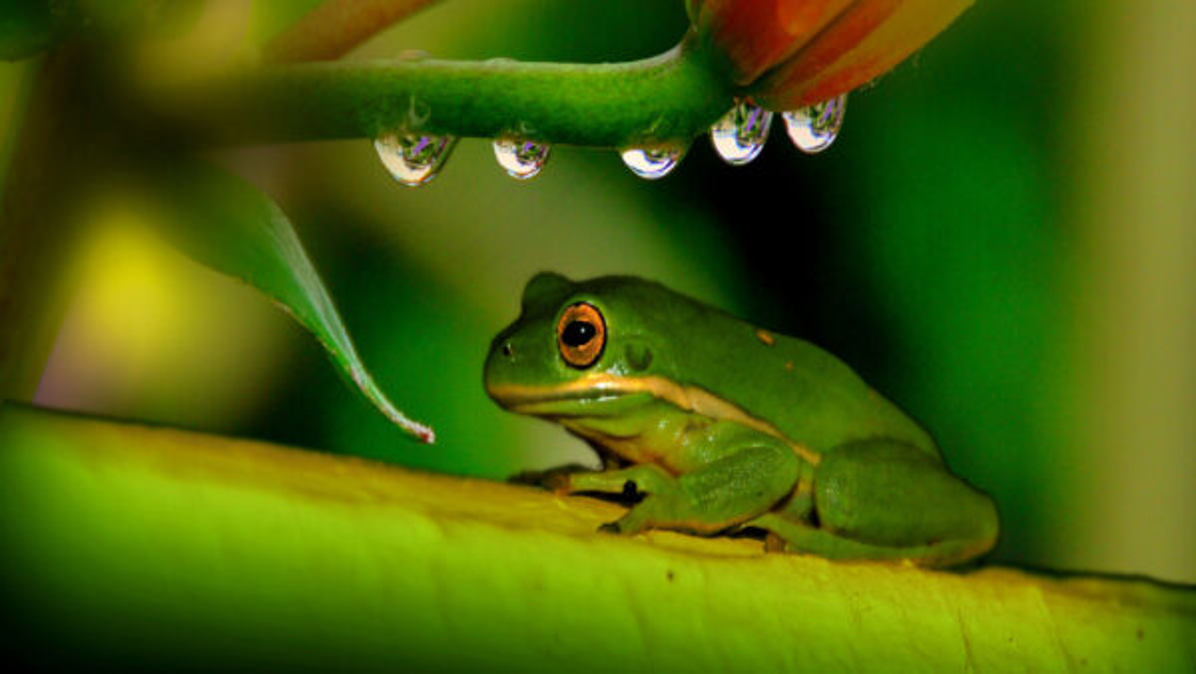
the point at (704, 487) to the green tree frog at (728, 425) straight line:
0.6 inches
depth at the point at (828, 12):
3.5 inches
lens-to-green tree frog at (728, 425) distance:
6.5 inches
